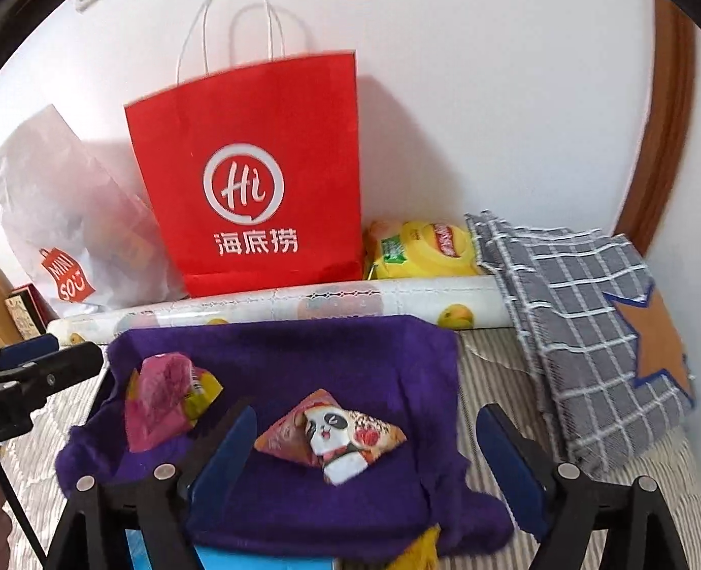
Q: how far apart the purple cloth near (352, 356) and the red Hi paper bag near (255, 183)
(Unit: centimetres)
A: 19.0 cm
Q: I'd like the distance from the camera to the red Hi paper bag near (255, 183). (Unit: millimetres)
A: 279 mm
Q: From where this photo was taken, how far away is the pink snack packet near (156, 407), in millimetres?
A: 200 mm
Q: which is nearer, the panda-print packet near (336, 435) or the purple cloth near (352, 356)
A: the panda-print packet
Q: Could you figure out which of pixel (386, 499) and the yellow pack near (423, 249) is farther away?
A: the yellow pack near (423, 249)
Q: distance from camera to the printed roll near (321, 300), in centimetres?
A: 30.7 cm
